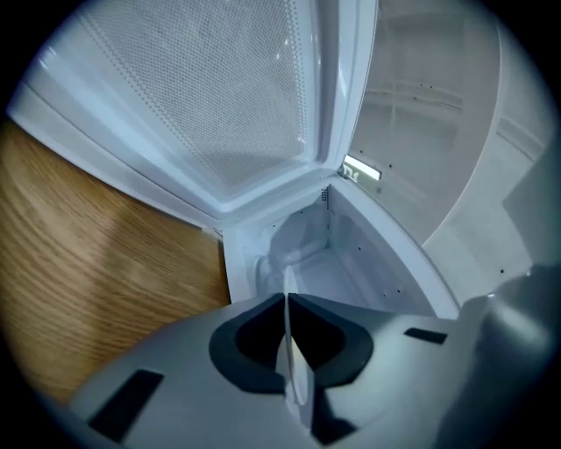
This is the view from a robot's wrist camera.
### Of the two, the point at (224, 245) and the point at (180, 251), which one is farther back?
The point at (224, 245)

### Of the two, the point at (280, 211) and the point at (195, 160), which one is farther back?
The point at (280, 211)

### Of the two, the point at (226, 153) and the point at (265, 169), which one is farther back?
The point at (265, 169)

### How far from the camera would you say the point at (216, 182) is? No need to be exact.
About 5 inches

